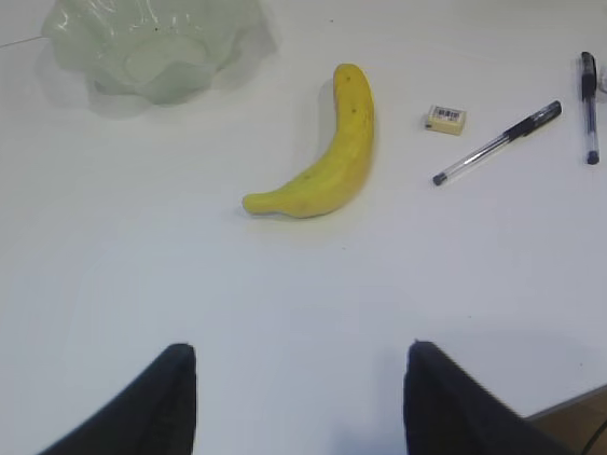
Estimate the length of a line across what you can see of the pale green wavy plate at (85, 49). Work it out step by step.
Physical size ≈ 19.4 cm
Edge pixels: (55, 52), (242, 52)
Size in pixels = 242 - 55 = 187 px
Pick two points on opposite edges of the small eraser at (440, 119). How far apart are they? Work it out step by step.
Physical size ≈ 3.3 cm
Edge pixels: (427, 117), (464, 123)
Size in pixels = √((464 - 427)² + (123 - 117)²) = 37 px
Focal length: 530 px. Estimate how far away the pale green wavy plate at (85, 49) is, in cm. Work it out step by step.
Depth = focal length · physical size / size in pixels = 530 · 19.4 / 187 = 55.0 cm
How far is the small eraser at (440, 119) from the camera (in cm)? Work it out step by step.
Depth = focal length · physical size / size in pixels = 530 · 3.3 / 37 = 47.3 cm
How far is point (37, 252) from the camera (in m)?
0.43
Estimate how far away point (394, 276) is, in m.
0.40
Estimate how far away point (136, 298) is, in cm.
39.9
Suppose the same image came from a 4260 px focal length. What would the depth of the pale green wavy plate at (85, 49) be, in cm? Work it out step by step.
Depth = focal length · physical size / size in pixels = 4260 · 19.4 / 187 = 441.9 cm
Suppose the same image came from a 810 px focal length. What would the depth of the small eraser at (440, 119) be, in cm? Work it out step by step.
Depth = focal length · physical size / size in pixels = 810 · 3.3 / 37 = 72.2 cm
